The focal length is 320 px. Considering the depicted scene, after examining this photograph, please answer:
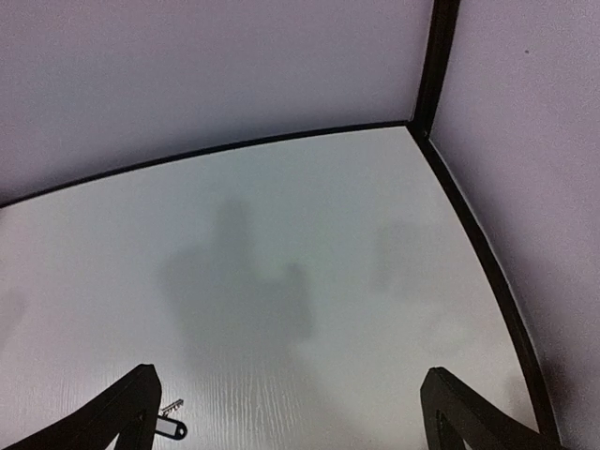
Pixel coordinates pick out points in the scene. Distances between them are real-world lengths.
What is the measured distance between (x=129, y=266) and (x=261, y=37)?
369mm

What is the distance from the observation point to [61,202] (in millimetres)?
491

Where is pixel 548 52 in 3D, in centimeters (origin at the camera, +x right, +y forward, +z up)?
(27.3, 22.9, 18.4)

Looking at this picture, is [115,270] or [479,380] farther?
[115,270]

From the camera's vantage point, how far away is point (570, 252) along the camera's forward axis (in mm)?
258

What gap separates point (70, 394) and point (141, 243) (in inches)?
9.12

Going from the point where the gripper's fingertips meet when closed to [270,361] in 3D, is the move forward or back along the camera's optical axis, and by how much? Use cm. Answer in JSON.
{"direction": "forward", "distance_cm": 22.6}

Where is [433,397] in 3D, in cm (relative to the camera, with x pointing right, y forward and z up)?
(4.5, 8.5, -5.4)

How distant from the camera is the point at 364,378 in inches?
11.85

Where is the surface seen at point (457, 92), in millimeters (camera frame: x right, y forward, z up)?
(260, 429, 210)

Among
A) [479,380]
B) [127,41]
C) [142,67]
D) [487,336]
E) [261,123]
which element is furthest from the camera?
[261,123]

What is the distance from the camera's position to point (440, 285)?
1.159ft

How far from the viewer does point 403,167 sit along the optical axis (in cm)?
46.9

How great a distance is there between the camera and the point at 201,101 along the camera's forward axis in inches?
18.60

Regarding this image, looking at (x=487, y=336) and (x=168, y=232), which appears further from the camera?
(x=168, y=232)

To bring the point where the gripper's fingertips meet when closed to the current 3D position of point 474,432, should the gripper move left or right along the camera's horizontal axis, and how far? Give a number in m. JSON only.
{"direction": "right", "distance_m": 0.046}

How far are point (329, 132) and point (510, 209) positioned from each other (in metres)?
0.32

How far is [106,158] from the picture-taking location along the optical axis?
0.52 metres

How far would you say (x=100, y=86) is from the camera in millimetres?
411

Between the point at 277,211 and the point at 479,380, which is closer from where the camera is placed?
the point at 479,380

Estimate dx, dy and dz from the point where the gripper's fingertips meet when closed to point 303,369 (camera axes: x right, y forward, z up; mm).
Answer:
(12, 219, -98)

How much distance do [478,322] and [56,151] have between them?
0.72 meters

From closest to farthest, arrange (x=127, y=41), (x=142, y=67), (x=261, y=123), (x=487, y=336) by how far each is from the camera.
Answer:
(x=487, y=336), (x=127, y=41), (x=142, y=67), (x=261, y=123)

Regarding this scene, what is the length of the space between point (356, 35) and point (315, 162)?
0.21 m

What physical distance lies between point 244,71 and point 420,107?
12.23 inches

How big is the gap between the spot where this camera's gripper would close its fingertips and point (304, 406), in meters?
0.23

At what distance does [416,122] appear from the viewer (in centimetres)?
54.2
